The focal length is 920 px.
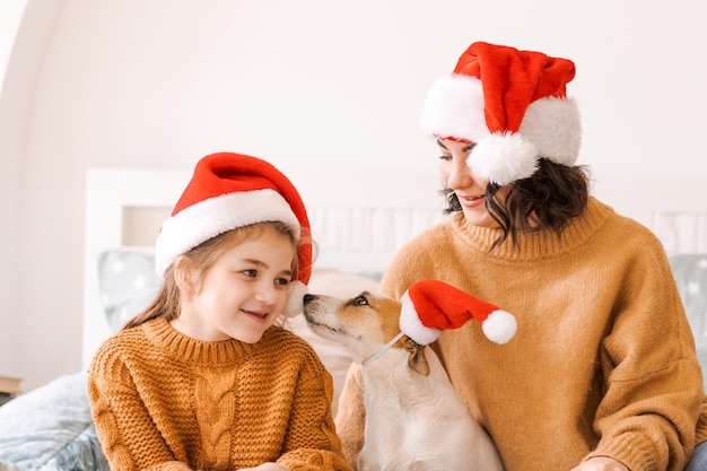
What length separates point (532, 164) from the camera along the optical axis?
1.36m

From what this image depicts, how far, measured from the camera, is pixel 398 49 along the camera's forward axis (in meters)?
2.46

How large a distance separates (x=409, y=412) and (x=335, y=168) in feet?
4.06

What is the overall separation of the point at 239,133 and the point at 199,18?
1.10 feet

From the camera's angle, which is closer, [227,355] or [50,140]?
[227,355]

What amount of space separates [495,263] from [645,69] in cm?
113

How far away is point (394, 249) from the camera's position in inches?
94.0

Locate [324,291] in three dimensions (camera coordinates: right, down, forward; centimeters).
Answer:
(-6, 12, 197)

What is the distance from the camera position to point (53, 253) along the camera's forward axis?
264cm

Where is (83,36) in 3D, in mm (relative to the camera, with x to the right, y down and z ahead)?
(-761, -559, 2580)

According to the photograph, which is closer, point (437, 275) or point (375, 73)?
point (437, 275)

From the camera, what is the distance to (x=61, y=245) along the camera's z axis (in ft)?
8.67

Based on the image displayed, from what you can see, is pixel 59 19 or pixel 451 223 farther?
pixel 59 19

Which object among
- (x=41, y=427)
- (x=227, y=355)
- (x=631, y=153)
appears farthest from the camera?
(x=631, y=153)

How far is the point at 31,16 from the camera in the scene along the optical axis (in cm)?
245

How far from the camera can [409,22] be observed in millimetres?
2455

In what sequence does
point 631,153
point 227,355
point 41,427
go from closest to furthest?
point 227,355 < point 41,427 < point 631,153

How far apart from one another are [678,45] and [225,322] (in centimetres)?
159

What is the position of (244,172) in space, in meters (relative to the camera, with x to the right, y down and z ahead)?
(-0.17, -0.10, 1.39)

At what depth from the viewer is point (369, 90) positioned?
2.49m

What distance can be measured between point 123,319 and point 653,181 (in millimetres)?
1344

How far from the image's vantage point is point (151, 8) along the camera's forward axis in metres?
2.54

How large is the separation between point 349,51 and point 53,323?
1.16 meters
